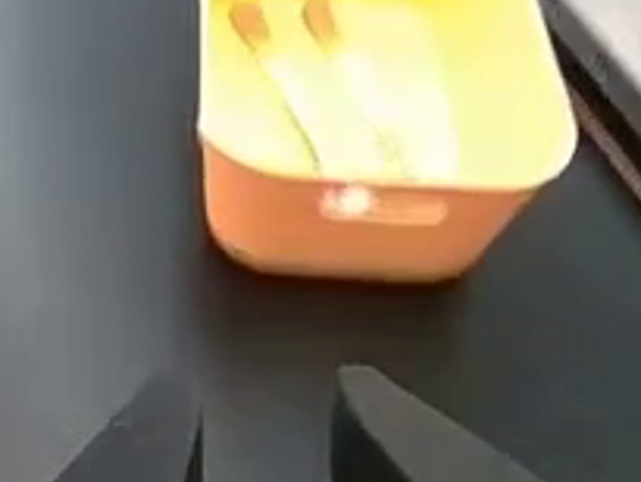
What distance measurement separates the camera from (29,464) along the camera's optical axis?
377mm

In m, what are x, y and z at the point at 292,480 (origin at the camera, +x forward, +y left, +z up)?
(0.396, 0.012, -0.093)

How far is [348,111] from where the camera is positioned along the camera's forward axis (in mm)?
515

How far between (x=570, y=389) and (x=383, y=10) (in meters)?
0.23

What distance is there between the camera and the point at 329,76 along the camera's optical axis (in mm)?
529

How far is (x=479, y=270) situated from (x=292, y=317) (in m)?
0.09

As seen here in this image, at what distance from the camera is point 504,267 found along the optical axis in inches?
19.04

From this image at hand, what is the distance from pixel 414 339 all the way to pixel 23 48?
0.830 feet

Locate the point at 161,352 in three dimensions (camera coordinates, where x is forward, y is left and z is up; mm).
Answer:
(420, 67, -46)

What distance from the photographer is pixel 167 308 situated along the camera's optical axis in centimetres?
43.4

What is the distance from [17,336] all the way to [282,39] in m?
0.22

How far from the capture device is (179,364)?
0.42 m

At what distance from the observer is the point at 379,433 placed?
90mm

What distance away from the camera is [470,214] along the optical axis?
415mm

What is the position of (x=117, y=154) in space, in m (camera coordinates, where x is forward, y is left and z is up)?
(0.484, 0.099, 0.041)

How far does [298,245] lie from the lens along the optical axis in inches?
17.08

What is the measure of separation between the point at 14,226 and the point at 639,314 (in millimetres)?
283

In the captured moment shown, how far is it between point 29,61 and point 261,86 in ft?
0.40

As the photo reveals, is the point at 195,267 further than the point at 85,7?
No
